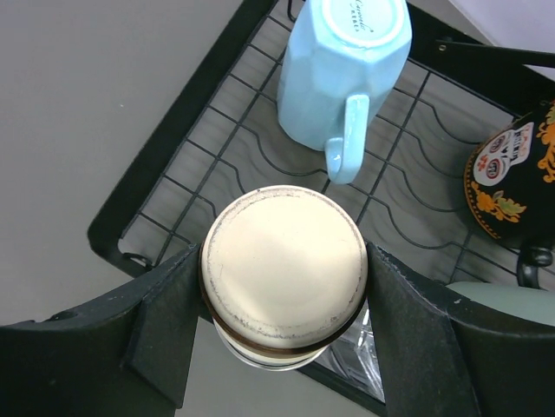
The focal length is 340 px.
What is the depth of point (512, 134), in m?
0.241
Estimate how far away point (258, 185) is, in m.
0.286
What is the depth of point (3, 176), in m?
0.286
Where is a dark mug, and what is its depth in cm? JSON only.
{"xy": [509, 171], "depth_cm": 23.0}
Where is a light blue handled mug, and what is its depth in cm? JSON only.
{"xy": [348, 47], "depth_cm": 18.6}
